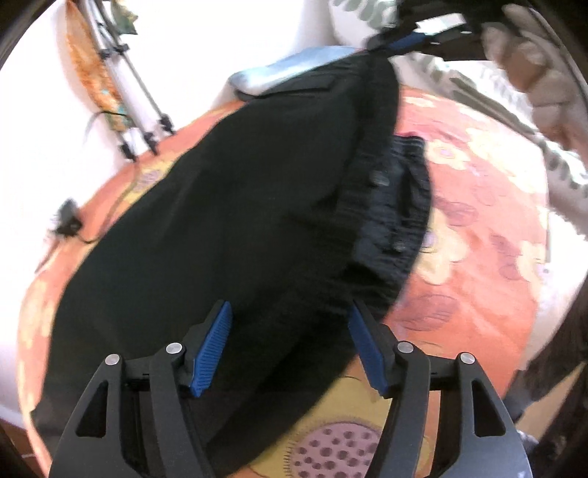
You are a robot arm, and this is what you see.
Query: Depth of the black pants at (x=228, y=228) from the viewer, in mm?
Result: About 139 millimetres
